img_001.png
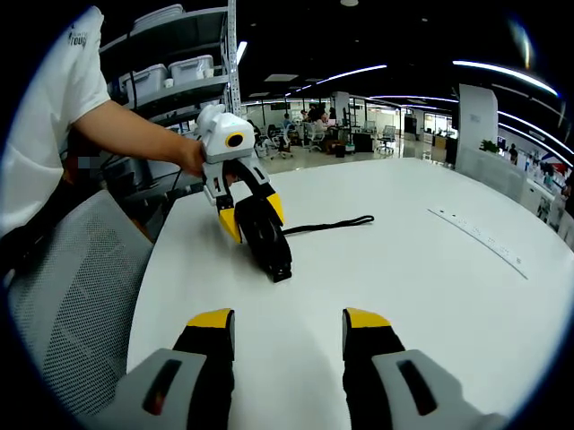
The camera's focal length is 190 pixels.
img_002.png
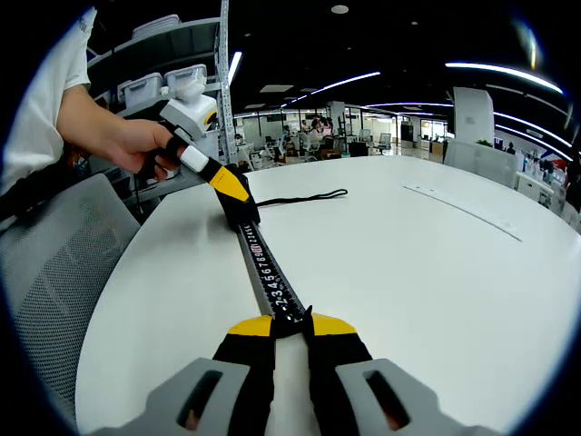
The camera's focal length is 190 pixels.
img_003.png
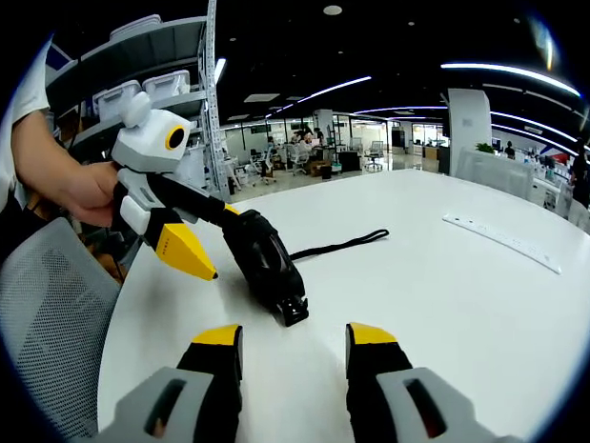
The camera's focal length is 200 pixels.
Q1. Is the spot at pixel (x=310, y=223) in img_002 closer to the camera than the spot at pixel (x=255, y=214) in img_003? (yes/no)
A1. no

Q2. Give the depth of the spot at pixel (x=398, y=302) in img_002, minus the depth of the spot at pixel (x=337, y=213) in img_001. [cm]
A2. -23.9 centimetres

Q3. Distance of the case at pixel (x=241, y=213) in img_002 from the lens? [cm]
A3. ~24.7 centimetres

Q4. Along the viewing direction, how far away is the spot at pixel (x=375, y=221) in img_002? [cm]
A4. ~25.3 centimetres

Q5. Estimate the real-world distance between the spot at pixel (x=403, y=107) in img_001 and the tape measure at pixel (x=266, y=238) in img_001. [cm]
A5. ~697.4 centimetres

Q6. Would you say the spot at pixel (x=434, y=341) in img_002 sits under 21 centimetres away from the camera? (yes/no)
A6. yes

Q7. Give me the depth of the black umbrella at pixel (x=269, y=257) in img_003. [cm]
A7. ~16.6 centimetres

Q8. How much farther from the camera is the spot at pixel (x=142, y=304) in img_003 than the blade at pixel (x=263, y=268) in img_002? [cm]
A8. 2.8 centimetres

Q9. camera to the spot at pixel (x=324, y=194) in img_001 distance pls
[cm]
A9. ~45.1 centimetres

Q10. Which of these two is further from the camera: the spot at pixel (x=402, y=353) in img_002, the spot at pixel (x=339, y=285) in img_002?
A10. the spot at pixel (x=339, y=285) in img_002

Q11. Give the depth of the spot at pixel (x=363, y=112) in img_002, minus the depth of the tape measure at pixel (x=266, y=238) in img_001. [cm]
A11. 501.2 centimetres

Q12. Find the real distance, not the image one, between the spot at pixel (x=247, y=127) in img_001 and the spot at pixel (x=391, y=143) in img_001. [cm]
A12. ~579.0 centimetres

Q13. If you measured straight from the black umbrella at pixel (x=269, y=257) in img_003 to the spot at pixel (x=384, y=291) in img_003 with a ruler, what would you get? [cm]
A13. ~12.5 centimetres

